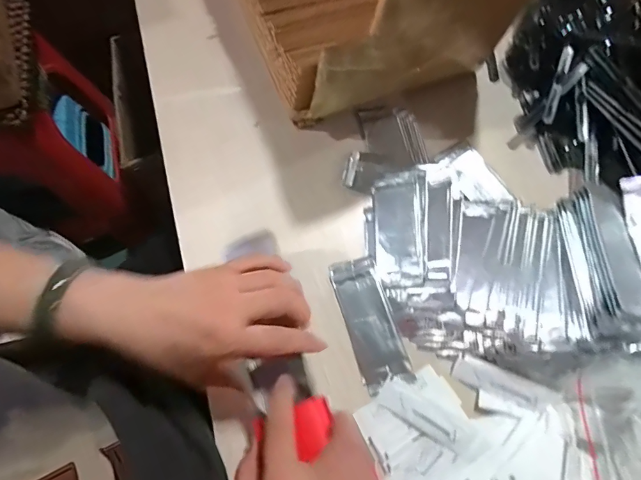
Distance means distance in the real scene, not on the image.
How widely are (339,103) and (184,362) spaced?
0.996 ft

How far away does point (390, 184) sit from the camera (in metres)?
0.442

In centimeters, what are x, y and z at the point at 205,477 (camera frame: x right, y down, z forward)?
(-9.5, 19.6, 33.3)

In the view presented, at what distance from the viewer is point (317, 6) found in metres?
0.427

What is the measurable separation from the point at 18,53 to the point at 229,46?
35.8 centimetres

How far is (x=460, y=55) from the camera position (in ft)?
1.446

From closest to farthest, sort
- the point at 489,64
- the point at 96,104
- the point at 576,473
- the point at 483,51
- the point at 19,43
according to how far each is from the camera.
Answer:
the point at 576,473
the point at 483,51
the point at 489,64
the point at 19,43
the point at 96,104

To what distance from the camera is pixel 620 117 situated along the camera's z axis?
45.6 cm

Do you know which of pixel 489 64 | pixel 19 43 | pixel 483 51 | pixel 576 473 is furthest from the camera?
pixel 19 43

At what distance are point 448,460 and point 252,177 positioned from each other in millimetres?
357

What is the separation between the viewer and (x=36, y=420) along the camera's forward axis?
0.212m

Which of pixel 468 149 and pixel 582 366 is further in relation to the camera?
pixel 468 149

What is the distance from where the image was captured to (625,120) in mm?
455

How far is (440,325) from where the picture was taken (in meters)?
0.395

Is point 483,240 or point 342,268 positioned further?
point 342,268

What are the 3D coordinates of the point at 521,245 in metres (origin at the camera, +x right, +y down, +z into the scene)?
(0.184, 0.005, 0.370)

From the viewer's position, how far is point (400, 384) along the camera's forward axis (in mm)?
391

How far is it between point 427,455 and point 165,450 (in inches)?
9.06

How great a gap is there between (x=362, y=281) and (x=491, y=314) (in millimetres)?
127

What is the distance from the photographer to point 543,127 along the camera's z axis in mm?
484

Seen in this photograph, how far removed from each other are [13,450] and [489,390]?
0.370 meters

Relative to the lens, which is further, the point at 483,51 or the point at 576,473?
the point at 483,51

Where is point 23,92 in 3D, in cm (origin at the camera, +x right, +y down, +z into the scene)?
(-47.5, -23.6, 64.5)
